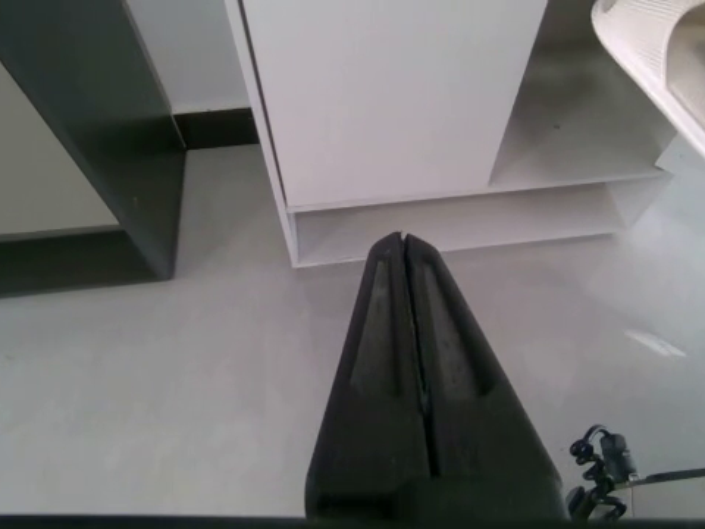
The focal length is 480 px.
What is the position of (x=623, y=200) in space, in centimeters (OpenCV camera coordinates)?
(44.6, -10.5, 77.6)

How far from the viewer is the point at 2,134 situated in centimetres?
49.6

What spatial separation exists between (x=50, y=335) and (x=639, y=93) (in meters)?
0.98

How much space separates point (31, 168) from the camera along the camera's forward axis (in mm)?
537

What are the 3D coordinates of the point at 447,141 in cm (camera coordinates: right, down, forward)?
(11.5, -14.8, 58.1)

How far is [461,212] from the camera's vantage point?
0.80m

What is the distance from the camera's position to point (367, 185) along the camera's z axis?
2.077 feet

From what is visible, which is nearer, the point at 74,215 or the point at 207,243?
the point at 74,215

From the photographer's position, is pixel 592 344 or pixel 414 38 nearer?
pixel 414 38

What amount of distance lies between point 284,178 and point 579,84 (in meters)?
0.50

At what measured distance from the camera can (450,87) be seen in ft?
1.68

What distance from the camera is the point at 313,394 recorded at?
69.0cm

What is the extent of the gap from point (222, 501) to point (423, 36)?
599 millimetres

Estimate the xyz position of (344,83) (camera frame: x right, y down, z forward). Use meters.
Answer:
(-0.008, -0.184, 0.491)

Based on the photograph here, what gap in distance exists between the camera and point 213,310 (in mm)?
757

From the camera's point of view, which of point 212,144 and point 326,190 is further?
point 212,144

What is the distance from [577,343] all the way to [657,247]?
0.796 ft

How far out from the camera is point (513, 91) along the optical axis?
526 millimetres

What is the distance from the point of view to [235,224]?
2.743 feet

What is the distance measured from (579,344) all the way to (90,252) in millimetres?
768

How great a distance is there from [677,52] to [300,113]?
34.5 cm

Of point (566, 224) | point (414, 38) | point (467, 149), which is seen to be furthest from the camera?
point (566, 224)

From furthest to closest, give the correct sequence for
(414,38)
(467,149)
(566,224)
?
(566,224)
(467,149)
(414,38)
